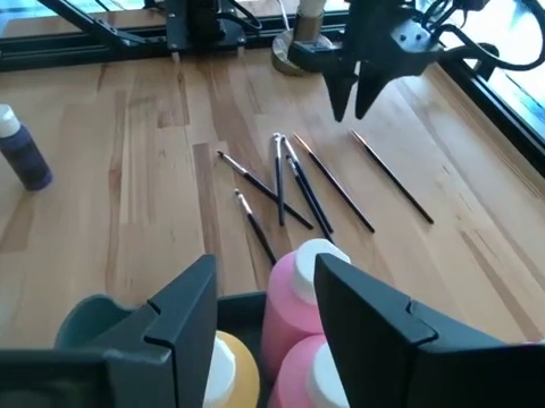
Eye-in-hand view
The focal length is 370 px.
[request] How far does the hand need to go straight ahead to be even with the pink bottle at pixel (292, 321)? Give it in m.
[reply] about 0.057 m
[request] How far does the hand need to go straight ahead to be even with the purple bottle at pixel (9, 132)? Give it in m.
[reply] about 0.270 m
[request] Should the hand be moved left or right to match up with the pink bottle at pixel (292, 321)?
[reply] right
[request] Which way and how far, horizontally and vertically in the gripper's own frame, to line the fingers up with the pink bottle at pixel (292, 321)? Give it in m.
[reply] right: 0.017 m, down: 0.065 m
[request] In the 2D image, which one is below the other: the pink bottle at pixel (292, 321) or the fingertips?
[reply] the pink bottle at pixel (292, 321)
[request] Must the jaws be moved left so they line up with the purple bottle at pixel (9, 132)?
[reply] yes
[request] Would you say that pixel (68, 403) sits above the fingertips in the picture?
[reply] no
